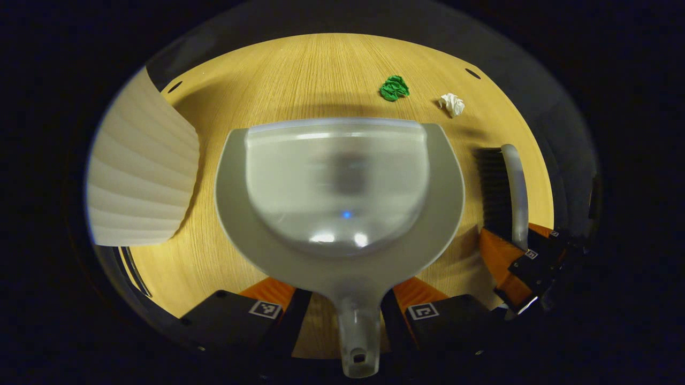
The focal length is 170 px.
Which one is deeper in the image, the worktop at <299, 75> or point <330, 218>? It would be the worktop at <299, 75>.
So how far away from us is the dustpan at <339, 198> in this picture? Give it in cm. Somewhere near 13.7 cm.
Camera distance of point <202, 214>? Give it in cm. The depth is 13.7 cm.
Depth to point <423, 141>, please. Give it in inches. The depth is 5.6 in.
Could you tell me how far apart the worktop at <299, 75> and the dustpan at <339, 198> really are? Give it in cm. 19.4 cm
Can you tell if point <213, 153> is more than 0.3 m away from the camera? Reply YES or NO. NO
